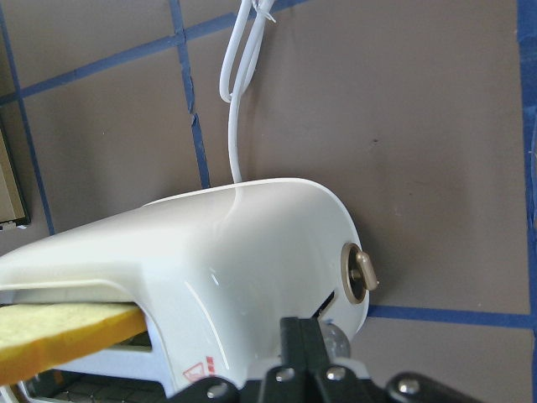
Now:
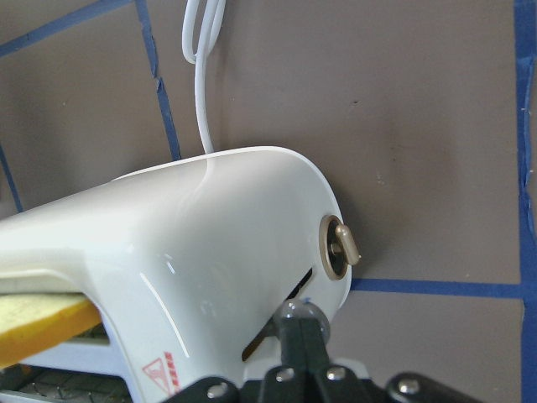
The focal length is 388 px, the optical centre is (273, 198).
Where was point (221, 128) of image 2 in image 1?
[249, 160]
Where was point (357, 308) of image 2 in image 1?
[372, 335]
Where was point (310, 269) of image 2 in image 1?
[333, 292]
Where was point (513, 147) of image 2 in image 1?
[521, 185]
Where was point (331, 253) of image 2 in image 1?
[352, 278]
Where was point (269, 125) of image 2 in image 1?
[295, 159]
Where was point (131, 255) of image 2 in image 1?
[180, 268]
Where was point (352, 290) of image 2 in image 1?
[371, 315]
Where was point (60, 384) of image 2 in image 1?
[92, 393]
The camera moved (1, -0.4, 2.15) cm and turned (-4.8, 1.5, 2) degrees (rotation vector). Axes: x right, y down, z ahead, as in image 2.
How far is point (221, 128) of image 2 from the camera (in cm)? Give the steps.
In image 1: (249, 160)
Lens distortion: small
With the camera's turn undone = (249, 160) rotated by (4.8, -1.5, -2) degrees = (237, 128)
Disparity in x = 237 − 221 = 16 px
Pixels from centre = 237 − 273 = -36 px
Depth = (focal length × move right − pixels from centre × move ahead) ÷ disparity = (388 × 1 − (-36) × 2.15) ÷ 16 = (388 − (-77.4)) ÷ 16 = 465.4 ÷ 16 = 29.1 cm
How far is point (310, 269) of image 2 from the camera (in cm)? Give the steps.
In image 1: (333, 292)
Lens distortion: small
With the camera's turn undone = (333, 292) rotated by (4.8, -1.5, -2) degrees = (324, 256)
Disparity in x = 324 − 310 = 14 px
Pixels from centre = 324 − 273 = 51 px
Depth = (focal length × move right − pixels from centre × move ahead) ÷ disparity = (388 × 1 − 51 × 2.15) ÷ 14 = (388 − 109.65) ÷ 14 = 278.35 ÷ 14 = 19.9 cm
